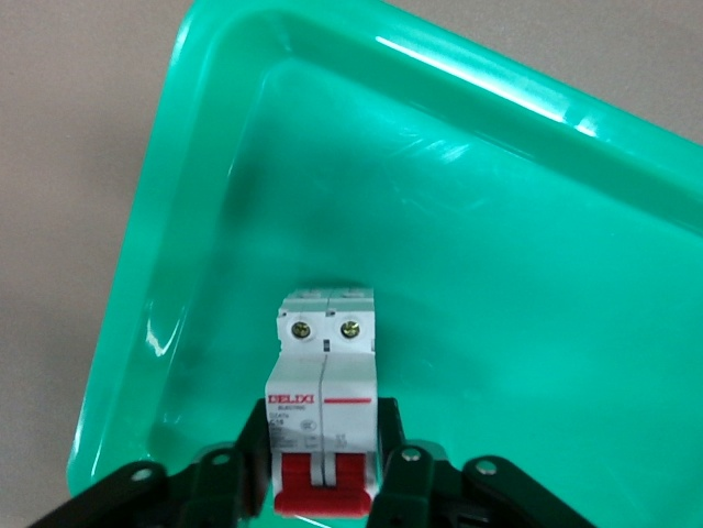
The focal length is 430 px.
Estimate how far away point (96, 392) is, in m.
0.185
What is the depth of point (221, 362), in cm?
20.7
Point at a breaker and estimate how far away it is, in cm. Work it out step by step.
Pixel: (324, 406)
Edge pixels: (265, 404), (377, 403)
Apparent size = sqrt((377 - 265)^2 + (404 - 403)^2) = 112 px
Actual size ≈ 3.6 cm
Distance from the camera = focal length * actual size / apparent size = 430 * 3.6 / 112 = 13.8 cm
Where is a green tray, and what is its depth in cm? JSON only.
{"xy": [527, 265], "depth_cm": 18.5}
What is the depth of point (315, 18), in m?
0.141
